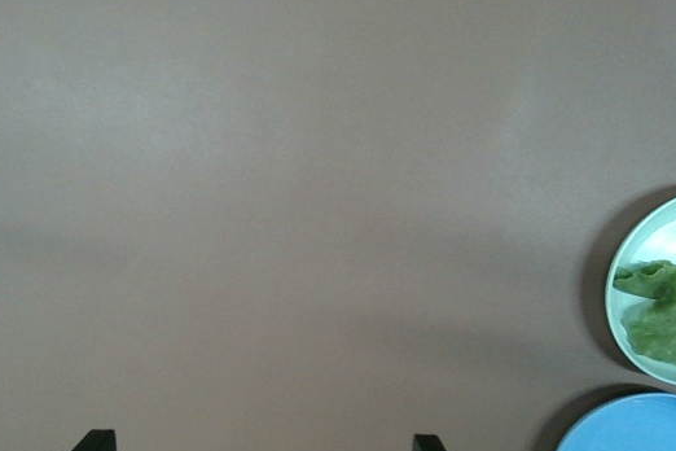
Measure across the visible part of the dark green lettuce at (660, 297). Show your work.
Physical size ≈ 10.1 cm
Endpoints: (660, 261), (660, 360)
Size in the image = 360 − 261 = 99 px
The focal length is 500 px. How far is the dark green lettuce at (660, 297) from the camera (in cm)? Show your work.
Depth = focal length × physical size ÷ size in the image = 500 × 10.1 ÷ 99 = 51.0 cm
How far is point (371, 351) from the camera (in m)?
0.526
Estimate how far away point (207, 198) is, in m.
0.504
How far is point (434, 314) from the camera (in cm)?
51.6
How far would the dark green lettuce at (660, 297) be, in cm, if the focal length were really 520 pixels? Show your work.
Depth = focal length × physical size ÷ size in the image = 520 × 10.1 ÷ 99 = 53.1 cm
